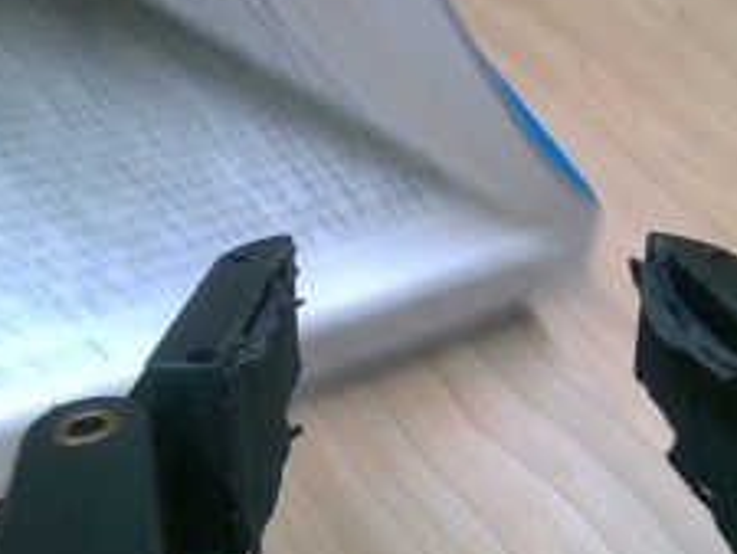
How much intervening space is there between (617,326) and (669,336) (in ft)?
0.371

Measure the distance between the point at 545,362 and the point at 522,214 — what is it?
40mm

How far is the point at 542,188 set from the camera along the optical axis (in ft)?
0.557

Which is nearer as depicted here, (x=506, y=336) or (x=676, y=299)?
(x=676, y=299)

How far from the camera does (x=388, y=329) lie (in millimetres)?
178

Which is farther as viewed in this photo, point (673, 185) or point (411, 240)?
point (673, 185)

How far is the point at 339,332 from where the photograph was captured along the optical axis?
171 mm

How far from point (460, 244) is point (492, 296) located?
1.9 centimetres

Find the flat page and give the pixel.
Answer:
[73, 201]

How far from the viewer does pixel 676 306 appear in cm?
9.0

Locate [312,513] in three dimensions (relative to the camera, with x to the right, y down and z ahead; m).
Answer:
(-0.012, 0.052, 0.162)

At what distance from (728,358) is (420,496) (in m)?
0.102

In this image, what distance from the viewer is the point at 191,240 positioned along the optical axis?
0.606 feet

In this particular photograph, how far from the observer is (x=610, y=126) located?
24.3cm

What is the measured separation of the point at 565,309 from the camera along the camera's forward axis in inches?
7.75

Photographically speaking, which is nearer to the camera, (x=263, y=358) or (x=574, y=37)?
(x=263, y=358)

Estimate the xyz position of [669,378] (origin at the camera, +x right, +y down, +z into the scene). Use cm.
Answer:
(3.7, 1.3, 8.7)

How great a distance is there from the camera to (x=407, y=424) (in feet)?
0.576
